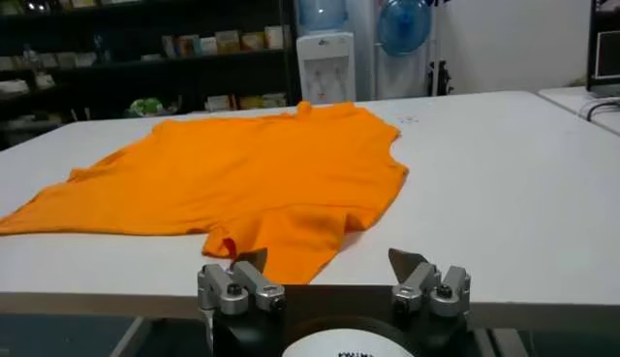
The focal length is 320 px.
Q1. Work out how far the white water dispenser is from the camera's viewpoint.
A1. 1.638 meters

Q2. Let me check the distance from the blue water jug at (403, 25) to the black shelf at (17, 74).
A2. 2.415 meters

